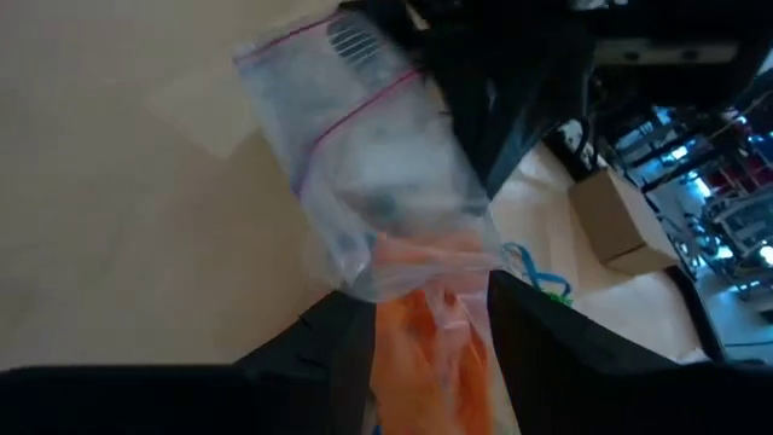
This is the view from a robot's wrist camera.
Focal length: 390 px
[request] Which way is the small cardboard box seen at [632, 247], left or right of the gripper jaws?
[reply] From the hand's current position, the small cardboard box seen at [632, 247] is to the right.
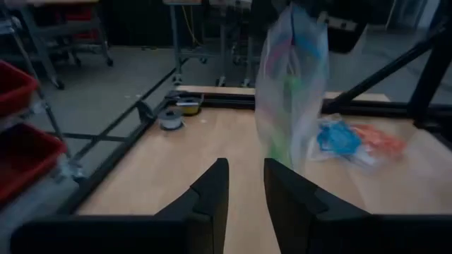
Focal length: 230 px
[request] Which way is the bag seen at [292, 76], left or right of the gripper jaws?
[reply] From the hand's current position, the bag seen at [292, 76] is to the right.
